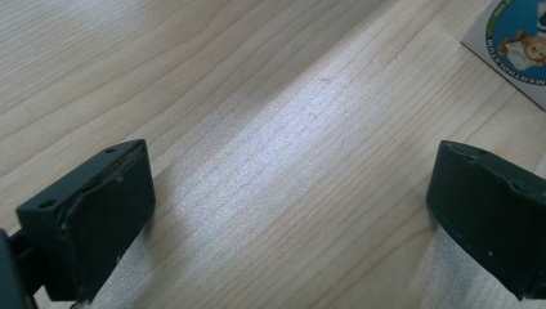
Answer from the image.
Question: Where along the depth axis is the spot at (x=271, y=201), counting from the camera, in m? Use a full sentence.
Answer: The spot at (x=271, y=201) appears at a camera distance of 0.098 m.

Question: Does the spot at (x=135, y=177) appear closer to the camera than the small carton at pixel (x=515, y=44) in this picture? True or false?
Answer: True

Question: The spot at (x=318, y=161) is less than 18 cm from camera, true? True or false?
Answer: True

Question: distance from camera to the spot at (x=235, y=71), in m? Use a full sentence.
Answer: The spot at (x=235, y=71) lies at roughly 0.119 m from the camera.

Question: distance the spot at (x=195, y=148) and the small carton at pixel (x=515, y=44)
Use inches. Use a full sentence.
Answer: As the crow flies, the spot at (x=195, y=148) to the small carton at pixel (x=515, y=44) is 5.3 in.

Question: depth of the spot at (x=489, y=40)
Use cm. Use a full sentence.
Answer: The estimated depth of the spot at (x=489, y=40) from the camera is 11.8 cm.

